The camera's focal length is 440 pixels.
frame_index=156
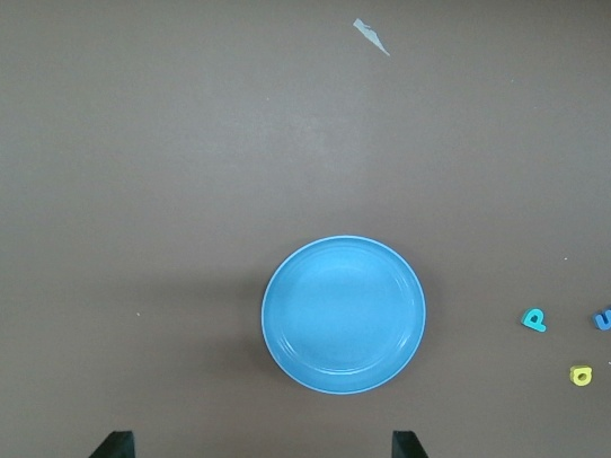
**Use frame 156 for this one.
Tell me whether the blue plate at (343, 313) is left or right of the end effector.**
Right.

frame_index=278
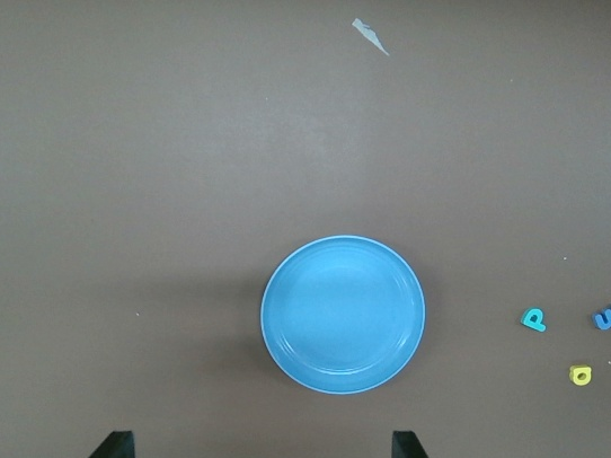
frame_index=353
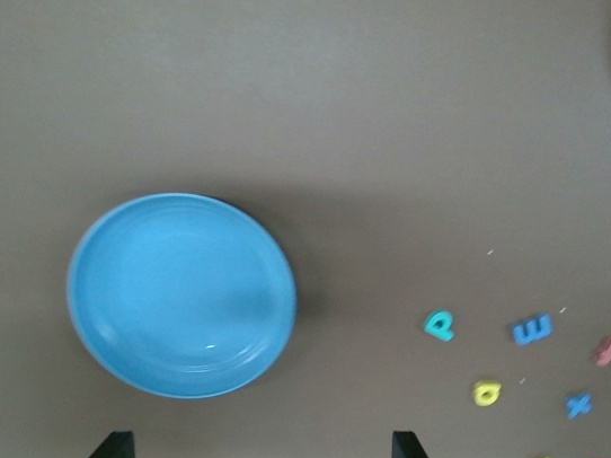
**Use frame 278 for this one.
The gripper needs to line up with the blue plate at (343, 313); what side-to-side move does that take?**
Right: 0.073 metres.

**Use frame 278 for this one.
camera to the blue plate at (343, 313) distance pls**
Approximately 0.539 metres.

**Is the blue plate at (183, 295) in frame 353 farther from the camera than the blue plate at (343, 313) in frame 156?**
No.

